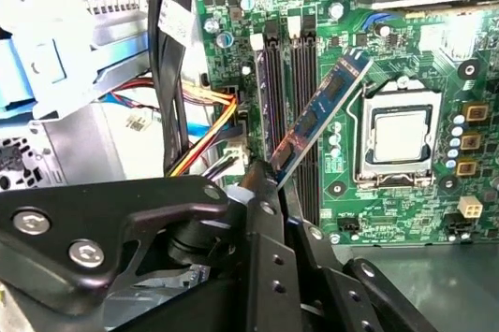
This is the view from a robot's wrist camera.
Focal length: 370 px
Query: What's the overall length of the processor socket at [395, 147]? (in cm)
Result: 7.3
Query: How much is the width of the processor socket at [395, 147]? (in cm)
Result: 4.6
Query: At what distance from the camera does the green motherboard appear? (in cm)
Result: 23.9
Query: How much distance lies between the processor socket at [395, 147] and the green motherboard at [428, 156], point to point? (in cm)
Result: 2.3
